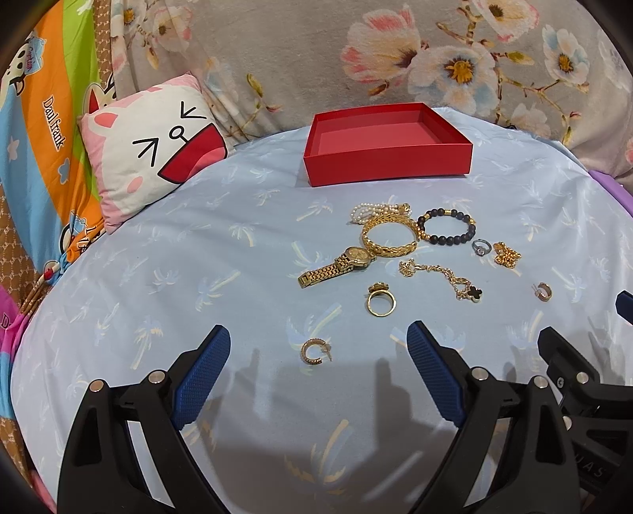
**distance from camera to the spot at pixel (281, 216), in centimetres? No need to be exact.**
From where the picture was taken, the spot at pixel (281, 216) is about 29 cm away.

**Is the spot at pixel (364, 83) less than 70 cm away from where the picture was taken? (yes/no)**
yes

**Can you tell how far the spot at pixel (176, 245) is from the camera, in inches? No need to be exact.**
From where the picture was taken, the spot at pixel (176, 245) is about 11 in away.

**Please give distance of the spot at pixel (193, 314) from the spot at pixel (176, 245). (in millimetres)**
The estimated distance from the spot at pixel (176, 245) to the spot at pixel (193, 314) is 135 mm.

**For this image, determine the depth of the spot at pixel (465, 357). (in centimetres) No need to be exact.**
The spot at pixel (465, 357) sits 12 cm from the camera.

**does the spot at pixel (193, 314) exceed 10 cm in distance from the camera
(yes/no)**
yes

